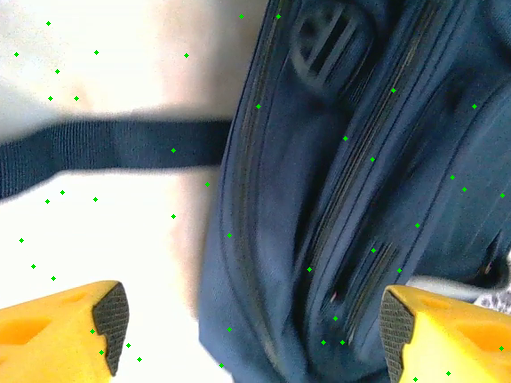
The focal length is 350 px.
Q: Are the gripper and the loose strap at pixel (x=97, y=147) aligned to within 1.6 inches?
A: No
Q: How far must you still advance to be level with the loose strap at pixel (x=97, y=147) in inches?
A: 2.6
